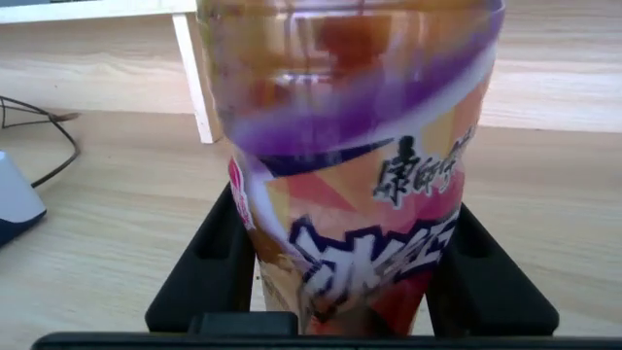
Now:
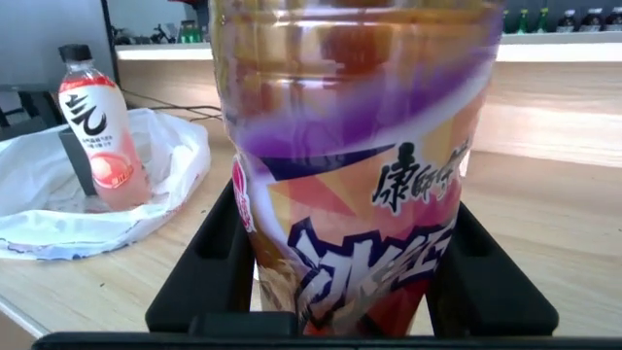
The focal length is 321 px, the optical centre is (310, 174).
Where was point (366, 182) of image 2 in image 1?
moved
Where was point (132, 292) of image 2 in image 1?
out of view
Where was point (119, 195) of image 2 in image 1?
out of view
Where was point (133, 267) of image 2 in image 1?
out of view
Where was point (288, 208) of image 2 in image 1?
moved
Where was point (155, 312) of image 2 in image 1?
on the gripper
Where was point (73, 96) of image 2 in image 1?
out of view
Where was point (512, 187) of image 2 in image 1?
hidden
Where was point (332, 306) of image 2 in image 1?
on the gripper
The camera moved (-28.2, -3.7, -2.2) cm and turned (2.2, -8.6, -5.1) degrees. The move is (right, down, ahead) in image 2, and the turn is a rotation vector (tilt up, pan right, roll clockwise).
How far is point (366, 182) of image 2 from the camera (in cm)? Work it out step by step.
Match in image 1: it moved, so can't triangulate
Depth by eye ≈ 6.3 cm
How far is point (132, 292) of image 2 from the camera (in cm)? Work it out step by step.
Match in image 1: out of view, so can't triangulate
Depth by eye ≈ 30.7 cm
